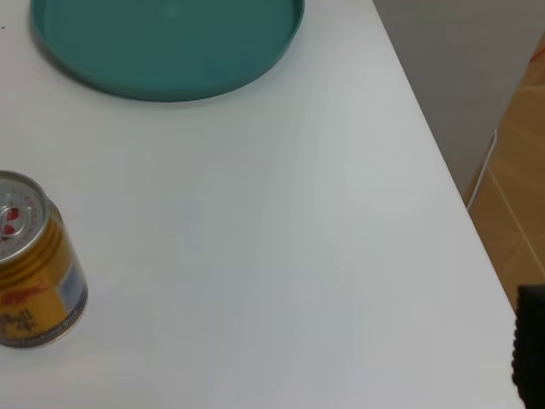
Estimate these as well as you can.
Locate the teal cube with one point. No teal cube visible
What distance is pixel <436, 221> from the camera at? 44.1 cm
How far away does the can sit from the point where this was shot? 31.3 cm
